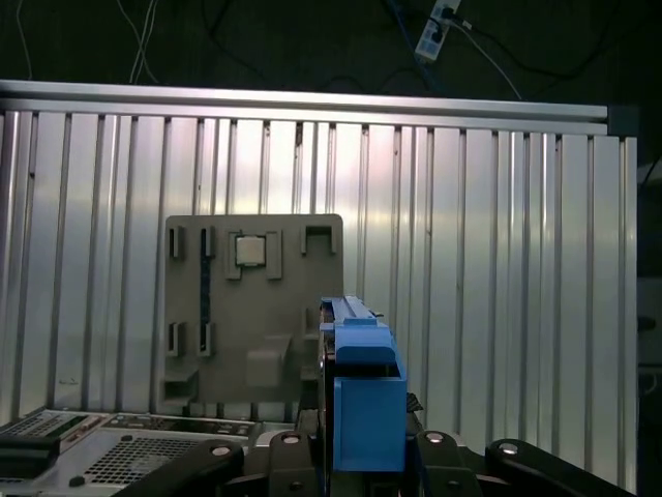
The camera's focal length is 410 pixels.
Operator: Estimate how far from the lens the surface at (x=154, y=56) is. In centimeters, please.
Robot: Roughly 135.0 cm.
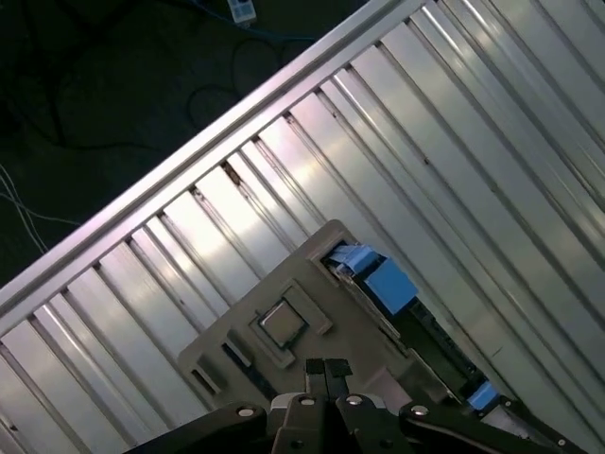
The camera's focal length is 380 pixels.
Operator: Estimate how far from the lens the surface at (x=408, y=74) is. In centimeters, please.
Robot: Roughly 38.2 cm.
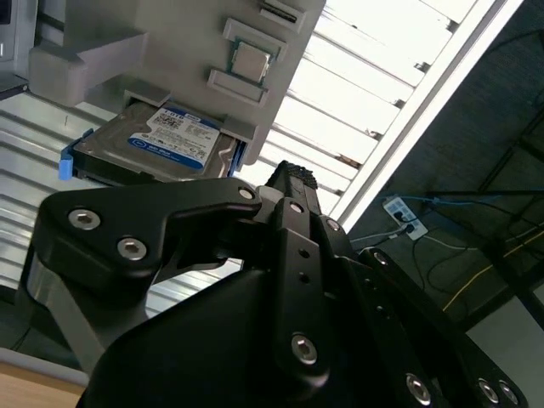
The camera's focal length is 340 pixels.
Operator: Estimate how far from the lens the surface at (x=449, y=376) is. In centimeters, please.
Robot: Roughly 8.4 cm.
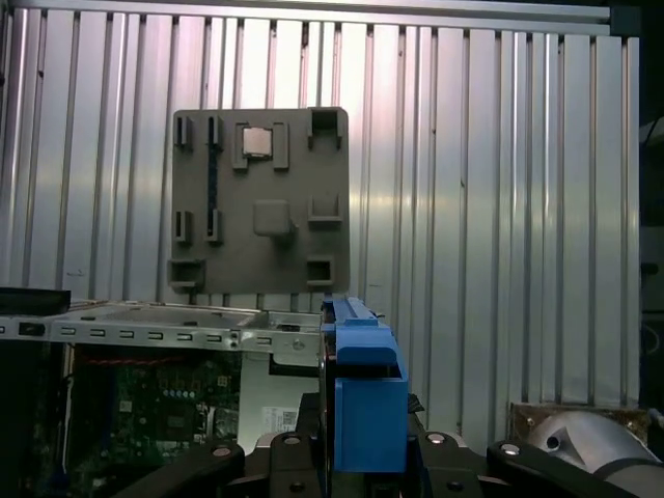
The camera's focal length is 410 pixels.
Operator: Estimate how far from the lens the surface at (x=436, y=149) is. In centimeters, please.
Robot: Roughly 50.0 cm.
